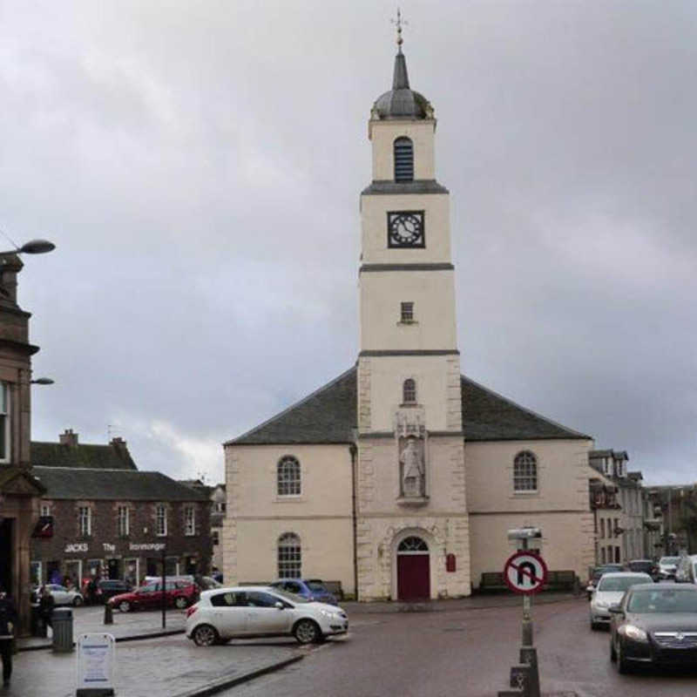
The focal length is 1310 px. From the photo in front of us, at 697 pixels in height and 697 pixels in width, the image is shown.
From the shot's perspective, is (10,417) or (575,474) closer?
(10,417)

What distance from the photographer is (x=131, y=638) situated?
3631 centimetres

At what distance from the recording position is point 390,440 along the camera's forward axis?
5672 cm

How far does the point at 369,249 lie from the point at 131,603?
1839 cm

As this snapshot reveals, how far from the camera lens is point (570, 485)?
6009 centimetres

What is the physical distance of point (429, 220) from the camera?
192 feet

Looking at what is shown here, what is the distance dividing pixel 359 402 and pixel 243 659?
30.8 m

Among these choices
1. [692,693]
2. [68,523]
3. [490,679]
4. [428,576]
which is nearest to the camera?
[692,693]

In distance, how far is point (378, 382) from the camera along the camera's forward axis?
57.2 metres

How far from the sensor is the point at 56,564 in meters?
72.7

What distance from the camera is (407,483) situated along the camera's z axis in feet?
185

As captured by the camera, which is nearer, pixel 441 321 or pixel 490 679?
pixel 490 679

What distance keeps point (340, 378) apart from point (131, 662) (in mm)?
38835

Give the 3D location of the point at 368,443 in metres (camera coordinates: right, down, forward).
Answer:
(0.89, 4.13, 56.84)

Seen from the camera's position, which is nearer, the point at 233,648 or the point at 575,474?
the point at 233,648

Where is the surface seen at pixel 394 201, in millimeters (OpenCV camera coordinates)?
(2043, -6556, 58688)

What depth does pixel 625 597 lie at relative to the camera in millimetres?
22516

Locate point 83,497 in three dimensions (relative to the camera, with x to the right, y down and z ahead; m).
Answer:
(-15.27, 8.60, 75.62)

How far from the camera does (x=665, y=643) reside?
20000 millimetres

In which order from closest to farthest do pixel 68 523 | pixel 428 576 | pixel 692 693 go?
pixel 692 693 < pixel 428 576 < pixel 68 523

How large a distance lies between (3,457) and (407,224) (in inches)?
1191

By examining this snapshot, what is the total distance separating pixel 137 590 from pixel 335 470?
1023 cm

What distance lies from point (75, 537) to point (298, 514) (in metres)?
20.4
